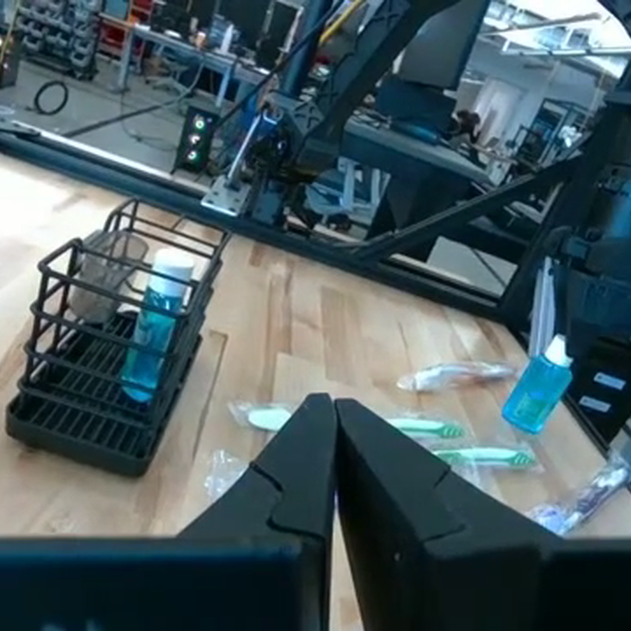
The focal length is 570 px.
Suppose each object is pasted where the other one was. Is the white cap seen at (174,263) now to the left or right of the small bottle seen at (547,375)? right
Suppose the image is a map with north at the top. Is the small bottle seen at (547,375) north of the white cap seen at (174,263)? no
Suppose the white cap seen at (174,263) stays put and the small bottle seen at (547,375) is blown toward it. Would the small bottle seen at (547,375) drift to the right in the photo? no
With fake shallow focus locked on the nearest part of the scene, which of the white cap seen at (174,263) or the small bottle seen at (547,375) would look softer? the small bottle
